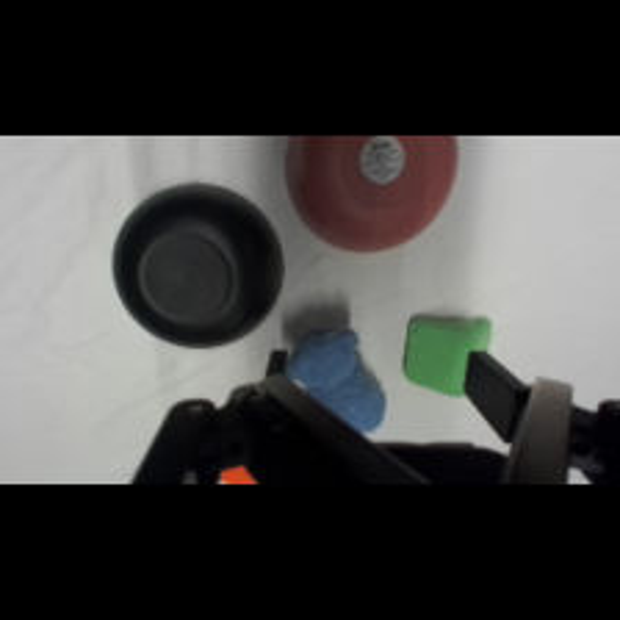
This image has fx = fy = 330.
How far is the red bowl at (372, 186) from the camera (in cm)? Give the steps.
True size ≈ 15.9 cm
Edge pixels: (292, 193), (447, 193)
Apparent size = 447 - 292 = 155 px
Distance = focal length * true size / apparent size = 330 * 15.9 / 155 = 33.9 cm
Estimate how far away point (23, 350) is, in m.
0.369
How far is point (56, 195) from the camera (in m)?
0.332
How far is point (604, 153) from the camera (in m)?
0.359
